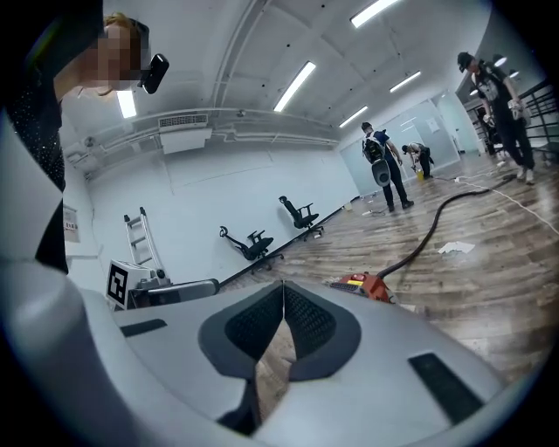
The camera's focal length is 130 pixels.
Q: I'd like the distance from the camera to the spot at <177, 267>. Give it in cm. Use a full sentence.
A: From the viewpoint of this photo, the spot at <177, 267> is 204.8 cm away.
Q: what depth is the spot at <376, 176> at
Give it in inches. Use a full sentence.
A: Looking through the camera, the spot at <376, 176> is about 77.7 in away.
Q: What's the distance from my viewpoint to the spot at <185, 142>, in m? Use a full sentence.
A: Relative to the camera, the spot at <185, 142> sits at a depth of 2.160 m.
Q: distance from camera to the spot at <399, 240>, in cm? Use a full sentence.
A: The spot at <399, 240> is at a depth of 119.7 cm.
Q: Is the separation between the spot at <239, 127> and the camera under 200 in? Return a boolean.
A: True
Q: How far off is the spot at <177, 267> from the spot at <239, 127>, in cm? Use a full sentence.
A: Measured in 3D, the distance from the spot at <239, 127> to the spot at <177, 267> is 364.3 cm.
